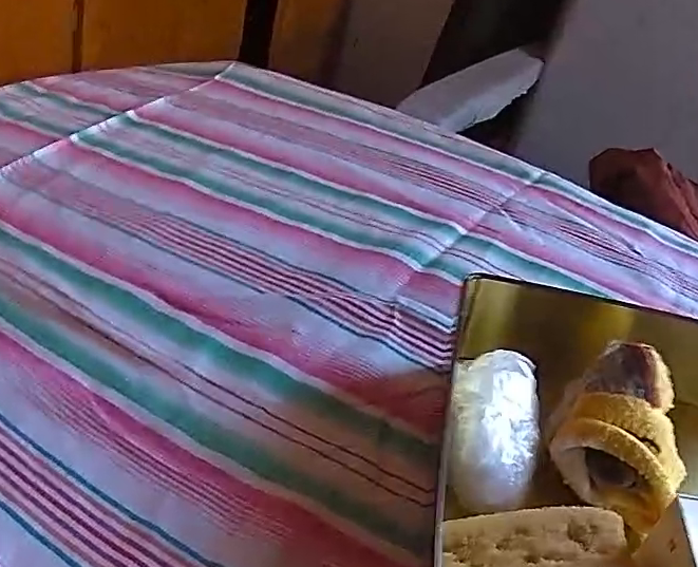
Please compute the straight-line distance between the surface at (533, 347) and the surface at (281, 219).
approx 18.9 centimeters
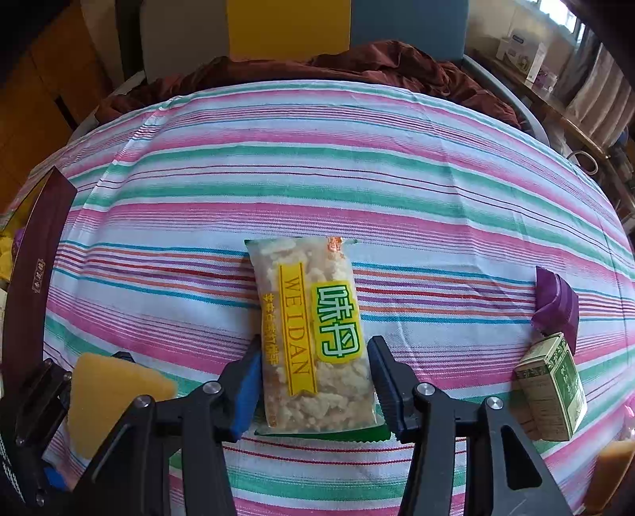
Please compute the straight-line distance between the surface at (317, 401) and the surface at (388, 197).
approx 13.6 centimeters
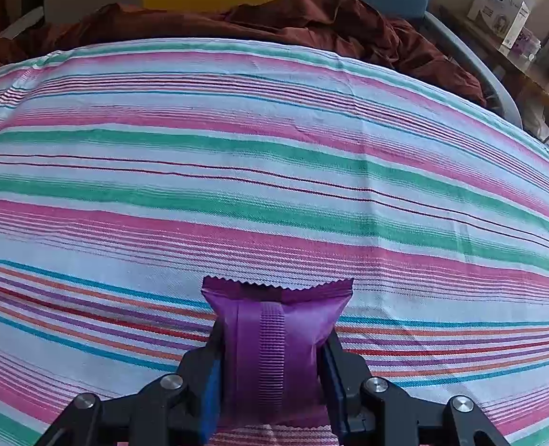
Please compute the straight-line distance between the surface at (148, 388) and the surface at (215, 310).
approx 3.7 centimeters
